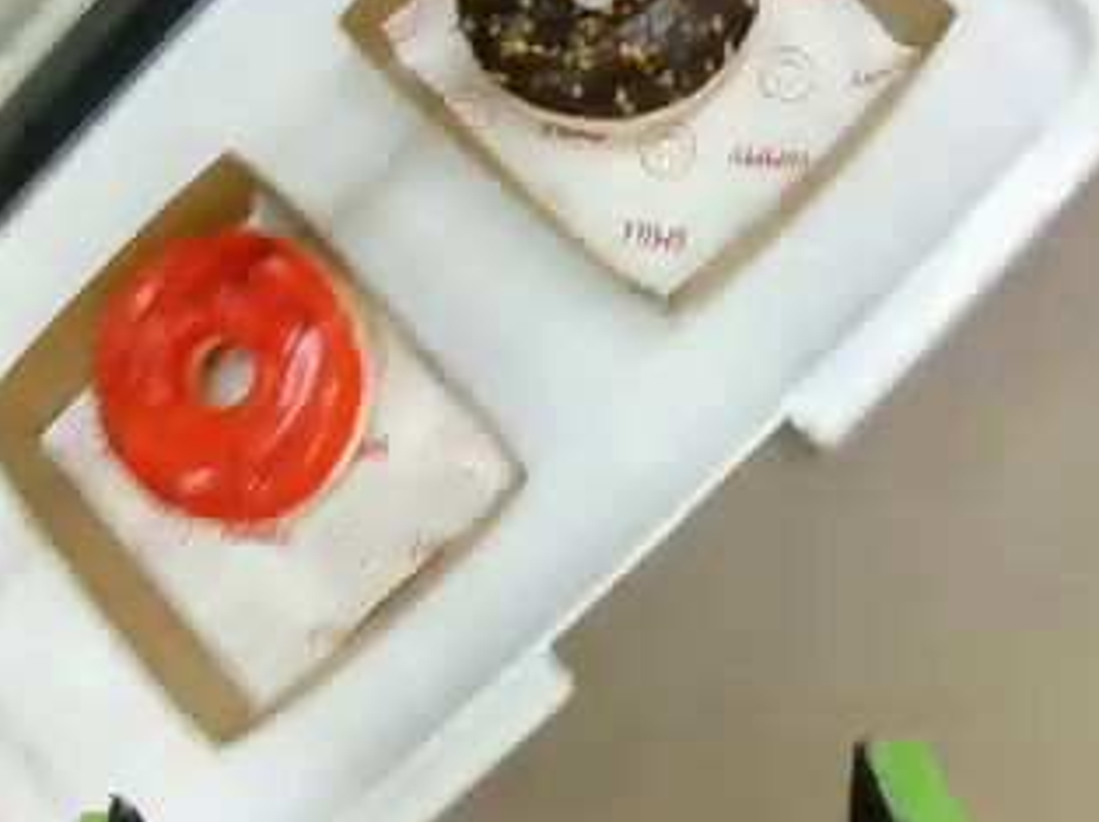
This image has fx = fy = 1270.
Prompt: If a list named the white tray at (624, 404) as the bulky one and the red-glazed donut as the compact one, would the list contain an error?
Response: No.

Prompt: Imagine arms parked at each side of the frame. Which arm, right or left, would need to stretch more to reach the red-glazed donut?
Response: Right.

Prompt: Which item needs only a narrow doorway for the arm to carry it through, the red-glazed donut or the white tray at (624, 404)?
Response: The red-glazed donut.

